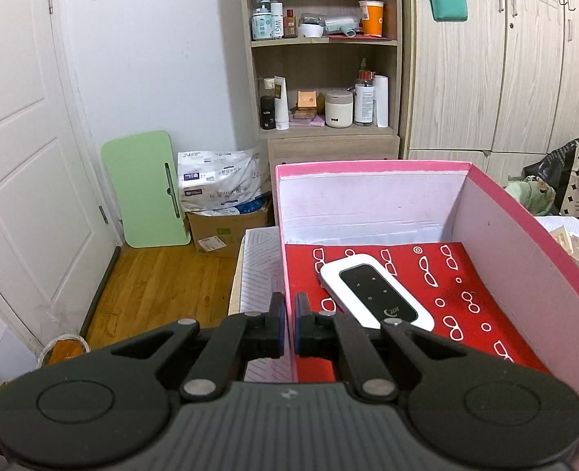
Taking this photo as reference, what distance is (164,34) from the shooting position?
3.312 ft

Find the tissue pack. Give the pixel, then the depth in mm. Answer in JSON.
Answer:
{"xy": [220, 179], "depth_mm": 1160}

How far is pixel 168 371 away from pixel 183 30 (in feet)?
4.459

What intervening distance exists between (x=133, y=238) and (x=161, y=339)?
1672 mm

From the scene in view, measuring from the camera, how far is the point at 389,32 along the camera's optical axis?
827 mm

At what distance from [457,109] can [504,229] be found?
883 millimetres

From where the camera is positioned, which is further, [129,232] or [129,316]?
[129,232]

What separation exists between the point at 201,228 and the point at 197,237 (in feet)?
0.210

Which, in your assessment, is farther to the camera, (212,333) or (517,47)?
(517,47)

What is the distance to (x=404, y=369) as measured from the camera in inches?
2.80

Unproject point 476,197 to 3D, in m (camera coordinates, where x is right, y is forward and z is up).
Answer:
(0.185, 0.260, 0.036)

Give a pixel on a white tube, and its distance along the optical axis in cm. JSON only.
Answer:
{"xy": [276, 20], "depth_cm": 78.4}

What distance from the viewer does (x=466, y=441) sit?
0.040 m

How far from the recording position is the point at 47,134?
0.934 m

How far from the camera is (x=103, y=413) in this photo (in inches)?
1.84

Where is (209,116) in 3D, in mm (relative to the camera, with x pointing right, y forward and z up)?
(-359, 1260, 532)

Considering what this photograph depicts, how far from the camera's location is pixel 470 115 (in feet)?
2.930

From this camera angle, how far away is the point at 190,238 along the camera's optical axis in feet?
5.079
